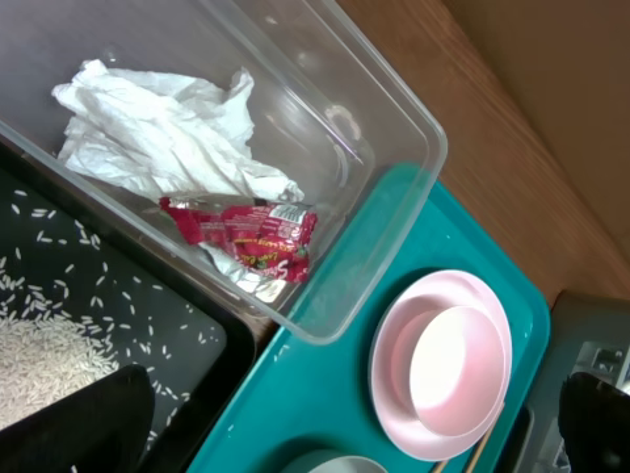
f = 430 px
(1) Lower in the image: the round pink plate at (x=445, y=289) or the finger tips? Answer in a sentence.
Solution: In the image, the finger tips appear lower than the round pink plate at (x=445, y=289).
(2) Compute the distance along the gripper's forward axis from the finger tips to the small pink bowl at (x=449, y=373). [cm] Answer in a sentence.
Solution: The forward offset of the small pink bowl at (x=449, y=373) from the gripper's fingertips along the tool axis is 26.6 centimetres.
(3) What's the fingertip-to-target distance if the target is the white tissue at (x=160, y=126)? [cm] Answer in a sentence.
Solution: The straight-line distance between the gripper tips and the white tissue at (x=160, y=126) is 24.0 centimetres.
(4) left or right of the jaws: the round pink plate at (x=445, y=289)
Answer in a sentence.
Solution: The round pink plate at (x=445, y=289) lies to the gripper's right.
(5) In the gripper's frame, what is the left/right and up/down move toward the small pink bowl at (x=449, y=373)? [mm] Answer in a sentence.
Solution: To line the gripper up with the small pink bowl at (x=449, y=373) in its own frame, it should move 94 millimetres right and 250 millimetres down.
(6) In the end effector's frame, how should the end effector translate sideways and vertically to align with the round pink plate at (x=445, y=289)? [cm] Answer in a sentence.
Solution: In the gripper's frame, pointing the fingers straight at the round pink plate at (x=445, y=289) calls for a shift of 8.8 centimetres right and 16.6 centimetres down.
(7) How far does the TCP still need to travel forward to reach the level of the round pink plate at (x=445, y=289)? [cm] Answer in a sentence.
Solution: The remaining forward travel before the fingers are even with the round pink plate at (x=445, y=289) is 29.7 centimetres.
